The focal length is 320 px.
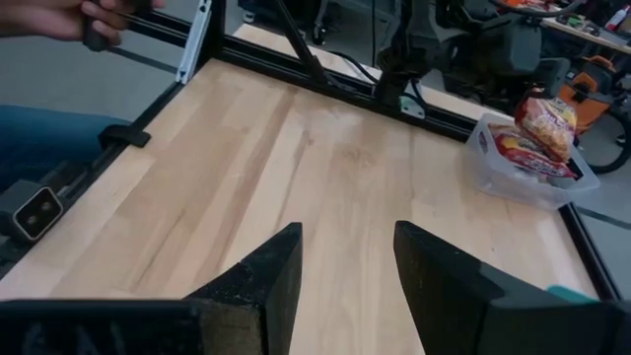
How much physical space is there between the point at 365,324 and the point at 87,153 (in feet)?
1.391

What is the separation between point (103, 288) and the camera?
0.308m

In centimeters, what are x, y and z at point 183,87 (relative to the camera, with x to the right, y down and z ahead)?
(-22.6, -15.6, 54.0)

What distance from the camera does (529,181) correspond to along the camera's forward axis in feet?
1.742

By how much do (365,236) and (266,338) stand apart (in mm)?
383

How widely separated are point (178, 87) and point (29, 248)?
1.050 feet

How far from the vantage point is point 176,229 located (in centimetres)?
36.9

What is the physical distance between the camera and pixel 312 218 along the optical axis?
430mm

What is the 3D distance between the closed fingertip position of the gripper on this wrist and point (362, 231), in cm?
33.7

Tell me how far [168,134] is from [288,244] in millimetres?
437

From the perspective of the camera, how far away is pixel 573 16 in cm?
258.2

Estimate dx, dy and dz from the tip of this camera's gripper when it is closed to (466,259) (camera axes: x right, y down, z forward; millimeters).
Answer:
(25, 0, -34)

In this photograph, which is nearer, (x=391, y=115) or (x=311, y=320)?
(x=311, y=320)

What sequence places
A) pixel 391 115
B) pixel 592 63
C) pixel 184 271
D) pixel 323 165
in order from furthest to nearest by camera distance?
pixel 592 63, pixel 391 115, pixel 323 165, pixel 184 271

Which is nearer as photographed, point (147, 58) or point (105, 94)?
point (105, 94)

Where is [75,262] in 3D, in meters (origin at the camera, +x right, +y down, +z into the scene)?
(-0.242, 0.083, 0.316)

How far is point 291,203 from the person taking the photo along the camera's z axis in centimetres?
43.7

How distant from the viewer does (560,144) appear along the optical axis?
1.673 feet

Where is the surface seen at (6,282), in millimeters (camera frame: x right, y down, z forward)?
(-284, 94, 291)

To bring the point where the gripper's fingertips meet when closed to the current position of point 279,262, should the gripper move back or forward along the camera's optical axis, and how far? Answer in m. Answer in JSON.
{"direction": "back", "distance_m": 0.036}

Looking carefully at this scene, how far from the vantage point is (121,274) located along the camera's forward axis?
32.1 centimetres

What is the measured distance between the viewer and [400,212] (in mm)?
479

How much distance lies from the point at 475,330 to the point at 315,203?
1.275ft

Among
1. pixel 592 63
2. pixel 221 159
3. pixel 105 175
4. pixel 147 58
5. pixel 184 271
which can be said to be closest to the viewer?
pixel 184 271

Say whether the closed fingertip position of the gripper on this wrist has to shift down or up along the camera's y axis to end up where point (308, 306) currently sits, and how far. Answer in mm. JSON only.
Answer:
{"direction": "down", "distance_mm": 121}

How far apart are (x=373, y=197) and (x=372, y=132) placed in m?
0.160
